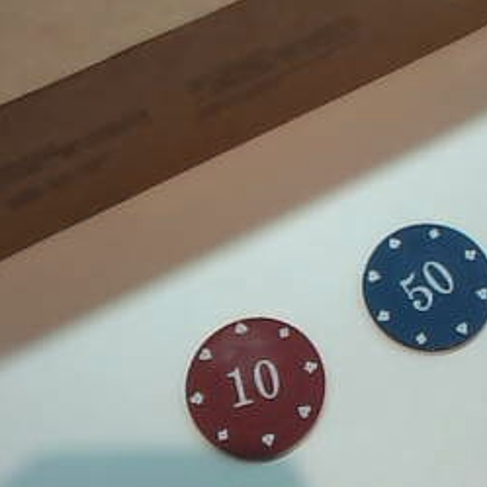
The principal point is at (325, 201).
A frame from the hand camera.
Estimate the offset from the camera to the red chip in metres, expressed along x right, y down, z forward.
(-0.020, 0.049, 0.248)
